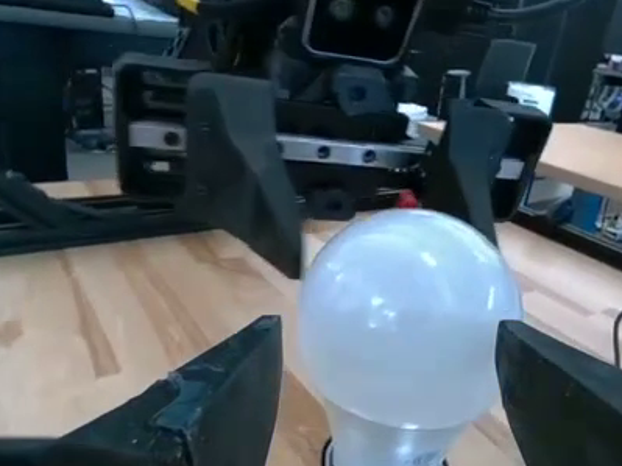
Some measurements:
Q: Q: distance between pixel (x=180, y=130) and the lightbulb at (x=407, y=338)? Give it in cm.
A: About 13 centimetres
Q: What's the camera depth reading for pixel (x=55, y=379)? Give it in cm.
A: About 29 centimetres
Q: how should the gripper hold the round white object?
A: gently, without squeezing hard
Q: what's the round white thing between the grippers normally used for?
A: it's a light bulb, used to light up a room or lamp.
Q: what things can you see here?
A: a white light bulb, black robot grippers, wooden tables
